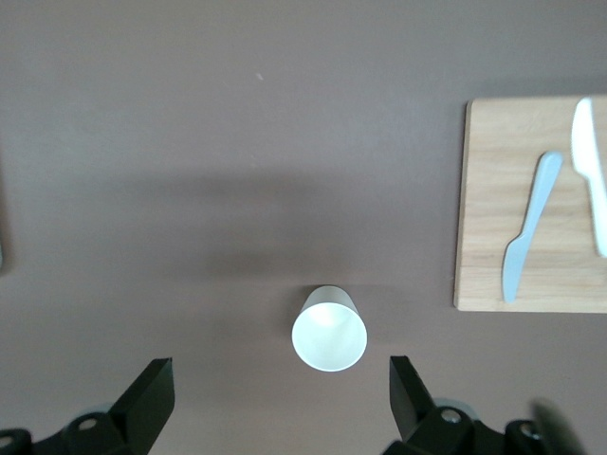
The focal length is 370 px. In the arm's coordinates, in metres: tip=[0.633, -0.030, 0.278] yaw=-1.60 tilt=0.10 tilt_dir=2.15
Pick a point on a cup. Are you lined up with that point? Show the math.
Cup: pixel (315, 327)
Spot straight below the gripper: (313, 239)
Error right in the picture: about 0.001 m
Error up in the picture: about -0.105 m
Picture right, in the arm's axes = (cos(yaw), sin(yaw)) = (cos(-1.60), sin(-1.60)) = (-0.029, -1.000)
Picture up, in the arm's axes = (-sin(yaw), cos(yaw)) = (1.000, -0.029)
Move = error right * picture right + error up * picture up = 0.001 * (-0.029, -1.000) + (-0.105) * (1.000, -0.029) = (-0.105, 0.002) m
Target = tip + move = (0.633, -0.030) + (-0.105, 0.002) = (0.528, -0.028) m
Length of the move = sqrt((-0.105)^2 + 0.002^2) = 0.105 m
Lined up (within 0.02 m)? 0.105 >= 0.02, so no
